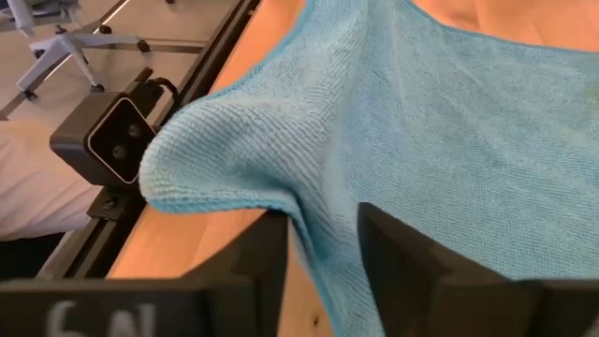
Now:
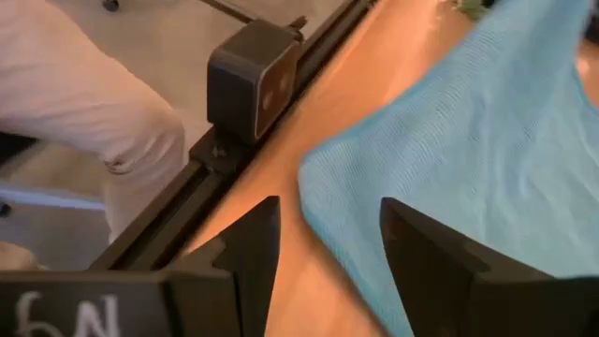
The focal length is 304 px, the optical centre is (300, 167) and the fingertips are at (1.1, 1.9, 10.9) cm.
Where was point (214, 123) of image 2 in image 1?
[103, 184]
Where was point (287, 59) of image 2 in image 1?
[125, 113]
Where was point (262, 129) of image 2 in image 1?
[133, 175]
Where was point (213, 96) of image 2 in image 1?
[82, 168]
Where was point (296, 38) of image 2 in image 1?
[123, 95]
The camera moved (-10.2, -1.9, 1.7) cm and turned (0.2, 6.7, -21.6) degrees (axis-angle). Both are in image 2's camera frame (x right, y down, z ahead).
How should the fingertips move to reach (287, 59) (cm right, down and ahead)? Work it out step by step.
Match in image 1: (125, 113)
Lens distortion: small
Corrected for the turn = (125, 113) rotated by (-0.2, -6.7, 21.6) degrees = (111, 38)
Parallax in x = 111 − 287 = -176 px
Pixels from centre = 111 − 300 = -189 px
Depth = (focal length × move right − pixels from centre × move ahead) ÷ parallax = (304 × (-10.2) − (-189) × 1.7) ÷ (-176) = (-3100.8 − (-321.3)) ÷ (-176) = -2779.5 ÷ (-176) = 15.8 cm
Right of the camera = (x − centre x) × depth ÷ focal length = (287 − 300) × 15.8 ÷ 304 = -0.7 cm
Down from the camera = (y − centre y) × depth ÷ focal length = (59 − 167) × 15.8 ÷ 304 = -5.6 cm
From the fingertips = (right, down, depth) − fingertips = (-0.7, -5.6, 15.8) − (1.1, 1.9, 10.9) = (-1.8, -7.5, 4.9) cm
Would closing now pinch that exact spot? no
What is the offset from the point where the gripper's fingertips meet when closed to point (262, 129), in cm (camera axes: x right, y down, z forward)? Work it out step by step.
Match in image 1: (133, 175)
Lens distortion: small
Corrected for the turn = (133, 175) rotated by (-0.2, -6.7, 21.6) degrees = (94, 103)
Parallax in x = 94 − 262 = -168 px
Pixels from centre = 94 − 300 = -206 px
Depth = (focal length × move right − pixels from centre × move ahead) ÷ parallax = (304 × (-10.2) − (-206) × 1.7) ÷ (-168) = (-3100.8 − (-350.2)) ÷ (-168) = -2750.6 ÷ (-168) = 16.4 cm
Right of the camera = (x − centre x) × depth ÷ focal length = (262 − 300) × 16.4 ÷ 304 = -2.0 cm
Down from the camera = (y − centre y) × depth ÷ focal length = (129 − 167) × 16.4 ÷ 304 = -2.0 cm
From the fingertips = (right, down, depth) − fingertips = (-2.0, -2.0, 16.4) − (1.1, 1.9, 10.9) = (-3.1, -3.9, 5.5) cm
Would closing now pinch that exact spot? no
